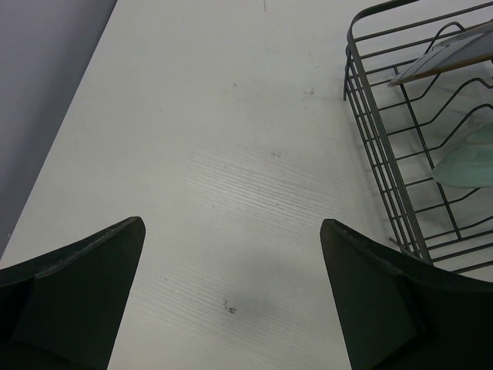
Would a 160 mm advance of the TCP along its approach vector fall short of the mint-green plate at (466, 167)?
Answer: no
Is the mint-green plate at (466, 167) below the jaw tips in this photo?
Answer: no
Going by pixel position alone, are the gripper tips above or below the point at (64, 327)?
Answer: above
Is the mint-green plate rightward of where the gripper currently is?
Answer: yes
